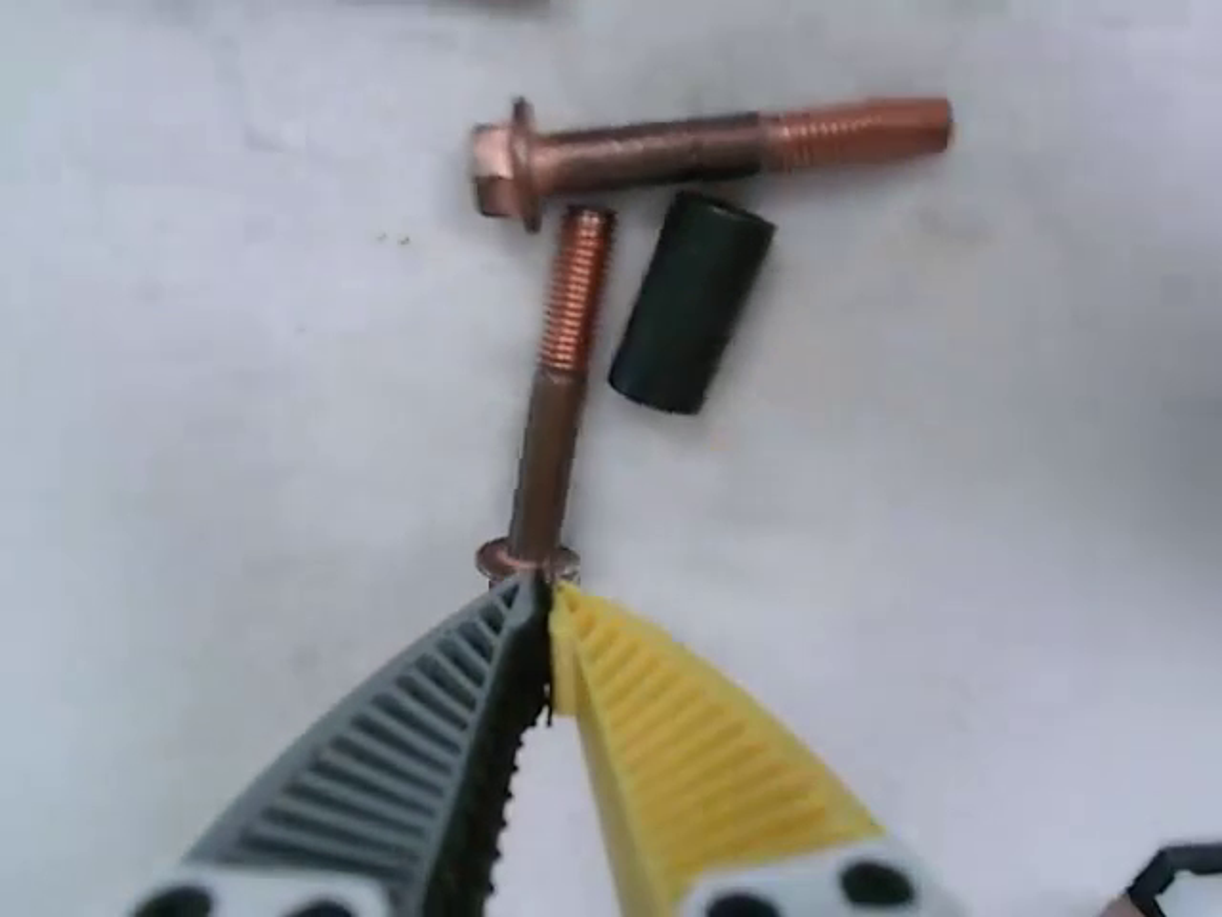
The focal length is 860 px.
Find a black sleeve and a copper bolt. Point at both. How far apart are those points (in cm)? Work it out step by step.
Black sleeve: pixel (694, 300), depth: about 16.1 cm
Copper bolt: pixel (548, 390), depth: about 17.3 cm
Offset across the image: about 3.2 cm
Depth offset = 17.3 - 16.1 = 1.2 cm
Distance = sqrt(offset across the image^2 + depth offset^2) = sqrt(3.2^2 + 1.2^2) = 3.4 cm
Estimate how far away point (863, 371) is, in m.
0.166
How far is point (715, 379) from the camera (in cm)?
17.3
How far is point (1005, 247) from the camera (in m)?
0.156
